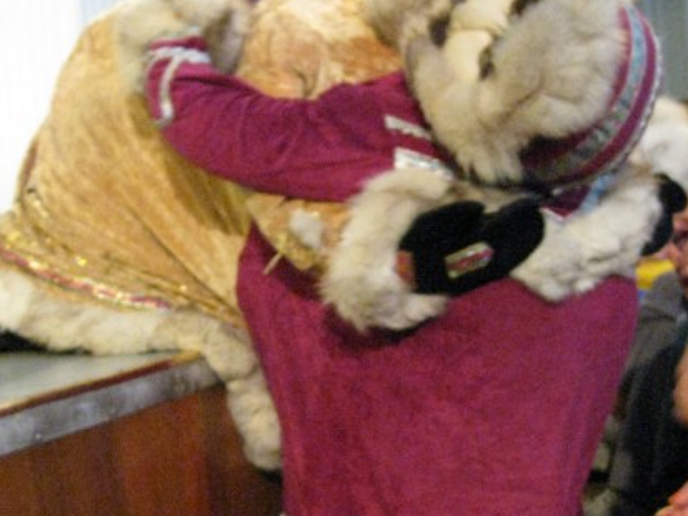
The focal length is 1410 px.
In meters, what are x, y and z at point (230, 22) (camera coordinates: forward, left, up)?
(2.00, 0.16, 0.34)

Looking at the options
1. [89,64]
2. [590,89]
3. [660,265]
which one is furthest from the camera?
[660,265]

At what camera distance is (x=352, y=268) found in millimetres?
1645

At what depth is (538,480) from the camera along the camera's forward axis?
1704 mm

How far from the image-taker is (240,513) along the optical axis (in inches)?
81.3

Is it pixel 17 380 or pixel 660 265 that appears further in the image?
pixel 660 265

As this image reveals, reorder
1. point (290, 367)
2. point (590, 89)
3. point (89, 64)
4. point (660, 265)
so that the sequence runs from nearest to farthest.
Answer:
point (590, 89) < point (290, 367) < point (89, 64) < point (660, 265)

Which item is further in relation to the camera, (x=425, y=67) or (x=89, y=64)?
(x=89, y=64)

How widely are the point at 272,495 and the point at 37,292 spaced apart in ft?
1.58

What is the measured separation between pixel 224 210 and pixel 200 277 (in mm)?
107

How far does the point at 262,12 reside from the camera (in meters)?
2.04

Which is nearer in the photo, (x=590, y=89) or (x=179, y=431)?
(x=590, y=89)

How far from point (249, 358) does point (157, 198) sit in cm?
29

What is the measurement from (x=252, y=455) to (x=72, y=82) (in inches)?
26.1

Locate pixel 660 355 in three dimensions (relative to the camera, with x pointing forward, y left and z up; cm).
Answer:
(239, -53, -16)

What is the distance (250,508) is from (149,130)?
0.59 meters

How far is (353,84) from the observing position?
1.82m

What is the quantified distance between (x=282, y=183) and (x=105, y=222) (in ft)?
1.57

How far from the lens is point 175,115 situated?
1846mm

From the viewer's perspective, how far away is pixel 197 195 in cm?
207

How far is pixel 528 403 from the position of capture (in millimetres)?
1697

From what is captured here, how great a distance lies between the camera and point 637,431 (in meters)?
2.28

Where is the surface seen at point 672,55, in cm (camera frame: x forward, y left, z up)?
(778, -178, 110)
